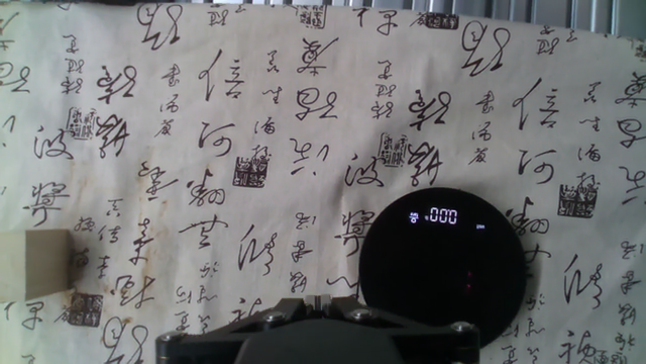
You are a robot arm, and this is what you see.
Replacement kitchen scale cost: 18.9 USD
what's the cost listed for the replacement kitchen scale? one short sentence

The replacement kitchen scale costs 18.9 USD.

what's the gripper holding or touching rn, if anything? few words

Nothing that I can see

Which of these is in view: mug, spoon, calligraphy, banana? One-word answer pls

Calligraphy

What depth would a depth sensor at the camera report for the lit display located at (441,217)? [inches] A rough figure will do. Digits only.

16

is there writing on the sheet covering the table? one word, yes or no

Yes

